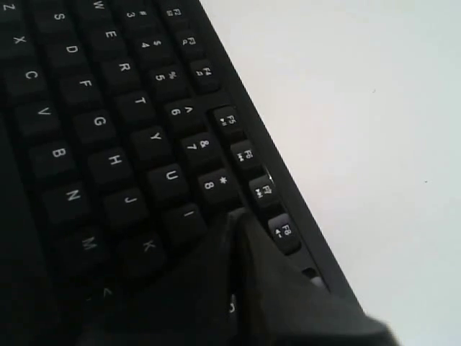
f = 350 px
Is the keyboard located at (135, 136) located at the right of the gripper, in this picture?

Nope.

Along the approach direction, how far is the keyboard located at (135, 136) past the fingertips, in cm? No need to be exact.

Estimated 5 cm.

